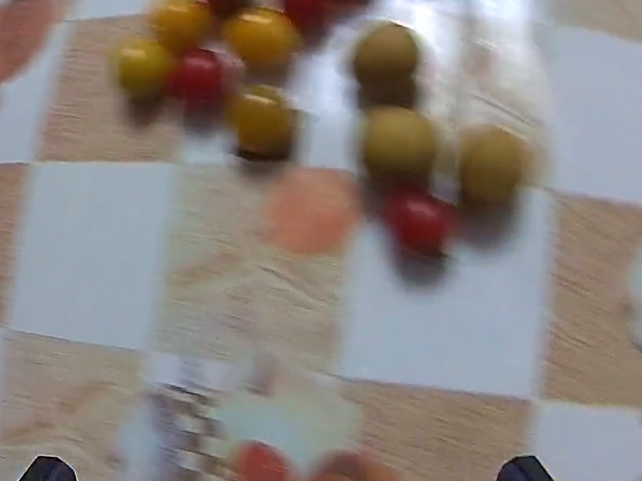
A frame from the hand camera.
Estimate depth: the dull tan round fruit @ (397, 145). The camera is separated from the dull tan round fruit @ (397, 145) by 15.6cm.
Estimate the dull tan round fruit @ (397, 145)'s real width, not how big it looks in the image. The estimated width of the dull tan round fruit @ (397, 145) is 2.3cm.
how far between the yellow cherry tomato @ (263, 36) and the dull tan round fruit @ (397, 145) The direct distance between the yellow cherry tomato @ (263, 36) and the dull tan round fruit @ (397, 145) works out to 6.1cm.
